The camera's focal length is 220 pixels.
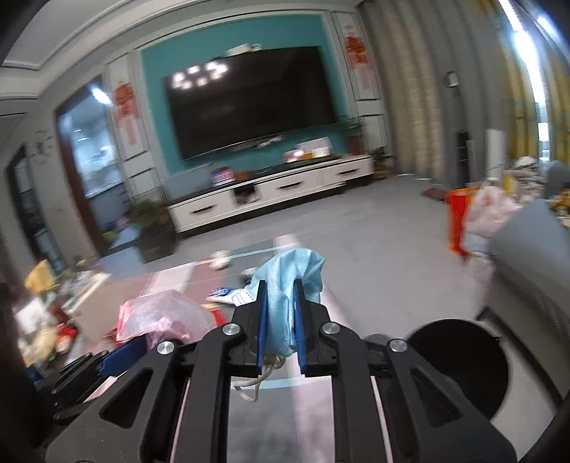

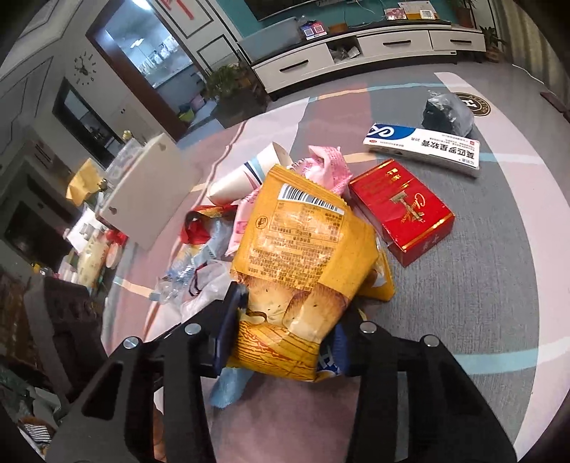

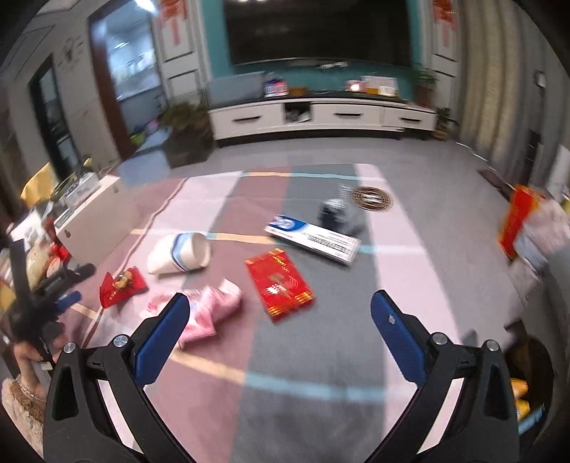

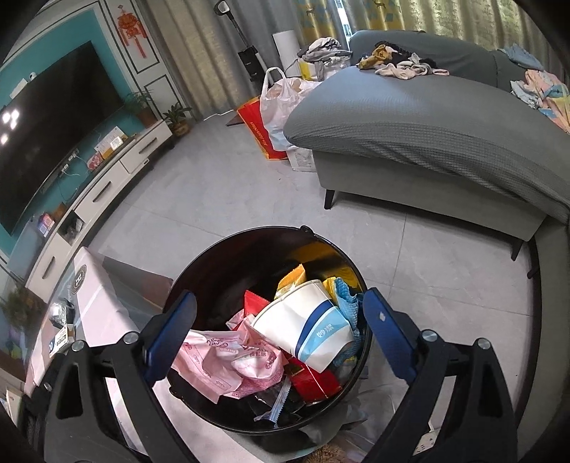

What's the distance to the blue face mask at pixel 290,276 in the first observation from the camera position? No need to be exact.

I'd say 11 cm.

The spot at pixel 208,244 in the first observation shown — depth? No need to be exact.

It's about 179 cm away.

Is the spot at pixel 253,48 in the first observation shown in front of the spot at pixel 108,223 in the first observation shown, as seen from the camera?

yep

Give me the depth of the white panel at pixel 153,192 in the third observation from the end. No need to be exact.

I'd say 33 cm.

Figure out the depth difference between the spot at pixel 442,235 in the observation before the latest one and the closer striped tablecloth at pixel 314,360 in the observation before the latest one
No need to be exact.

Around 64 cm, I think.

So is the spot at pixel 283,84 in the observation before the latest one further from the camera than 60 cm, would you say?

yep

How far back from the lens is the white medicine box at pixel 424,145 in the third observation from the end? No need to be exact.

It's about 18 cm away.

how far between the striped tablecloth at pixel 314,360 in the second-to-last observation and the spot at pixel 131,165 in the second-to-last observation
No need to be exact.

Around 268 cm, point to point.

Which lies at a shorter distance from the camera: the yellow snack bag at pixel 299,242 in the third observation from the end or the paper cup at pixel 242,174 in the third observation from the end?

That would be the yellow snack bag.

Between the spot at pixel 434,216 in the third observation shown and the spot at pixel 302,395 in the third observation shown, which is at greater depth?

The spot at pixel 434,216 in the third observation shown is deeper.

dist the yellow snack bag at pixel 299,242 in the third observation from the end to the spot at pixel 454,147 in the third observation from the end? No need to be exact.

About 19 cm, straight-line.

